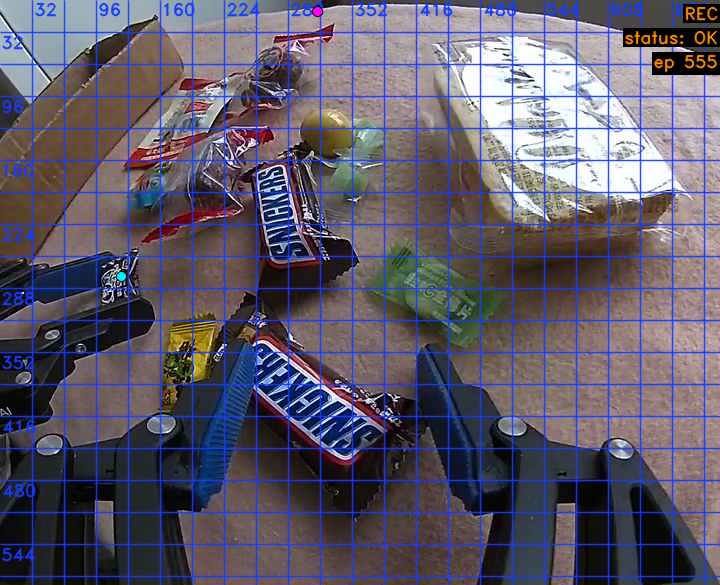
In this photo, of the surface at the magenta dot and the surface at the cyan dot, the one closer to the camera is the surface at the cyan dot.
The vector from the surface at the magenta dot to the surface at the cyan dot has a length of 0.295 m.
